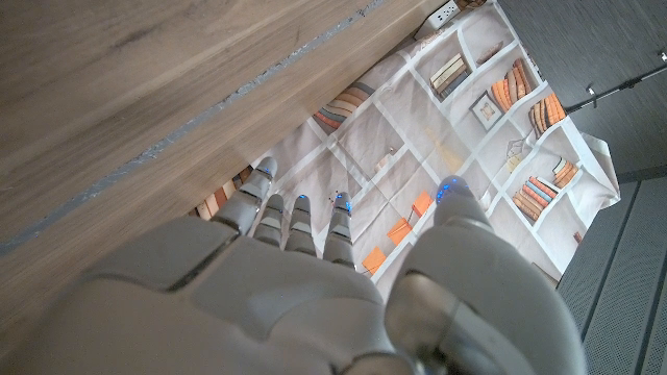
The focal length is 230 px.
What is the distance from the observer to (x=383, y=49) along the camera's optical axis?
0.587 m

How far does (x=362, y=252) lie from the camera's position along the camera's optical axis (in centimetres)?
56.0

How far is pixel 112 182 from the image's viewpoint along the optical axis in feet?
0.790

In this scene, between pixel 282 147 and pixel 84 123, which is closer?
pixel 84 123

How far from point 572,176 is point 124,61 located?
3.583ft

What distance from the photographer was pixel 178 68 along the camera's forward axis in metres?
0.194

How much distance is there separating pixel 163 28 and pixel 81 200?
0.604 ft

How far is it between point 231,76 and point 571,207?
100.5cm

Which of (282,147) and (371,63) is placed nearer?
(282,147)

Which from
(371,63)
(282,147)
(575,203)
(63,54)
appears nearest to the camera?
(63,54)

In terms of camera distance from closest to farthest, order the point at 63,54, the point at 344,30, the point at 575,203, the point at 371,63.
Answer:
the point at 63,54, the point at 344,30, the point at 371,63, the point at 575,203

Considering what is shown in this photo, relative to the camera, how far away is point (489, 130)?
2.337ft

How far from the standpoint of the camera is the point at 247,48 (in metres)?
0.235

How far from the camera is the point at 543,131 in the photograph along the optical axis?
29.86 inches

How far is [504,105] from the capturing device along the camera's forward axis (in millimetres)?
743

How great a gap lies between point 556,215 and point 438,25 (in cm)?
64.5

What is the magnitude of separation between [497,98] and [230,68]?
2.668ft

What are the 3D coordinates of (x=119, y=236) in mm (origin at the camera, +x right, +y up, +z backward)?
(-317, -55, -339)

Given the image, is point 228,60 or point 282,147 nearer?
point 228,60

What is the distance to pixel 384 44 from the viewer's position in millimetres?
564

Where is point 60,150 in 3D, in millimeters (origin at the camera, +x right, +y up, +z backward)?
(-206, 31, -174)

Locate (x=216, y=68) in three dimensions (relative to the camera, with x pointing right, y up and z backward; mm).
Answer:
(-117, 114, -225)
